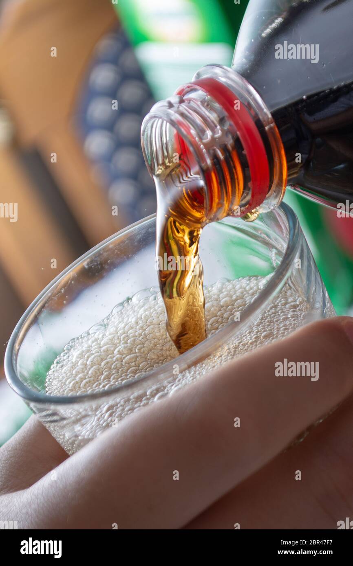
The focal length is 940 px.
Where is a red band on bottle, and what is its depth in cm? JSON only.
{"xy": [243, 134], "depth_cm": 20.0}
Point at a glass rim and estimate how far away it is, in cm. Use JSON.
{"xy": [165, 368], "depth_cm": 19.3}
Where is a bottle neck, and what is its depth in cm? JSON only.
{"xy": [217, 144], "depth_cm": 20.3}
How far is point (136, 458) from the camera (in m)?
0.193
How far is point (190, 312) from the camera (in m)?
0.230
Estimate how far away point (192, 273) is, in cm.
23.0
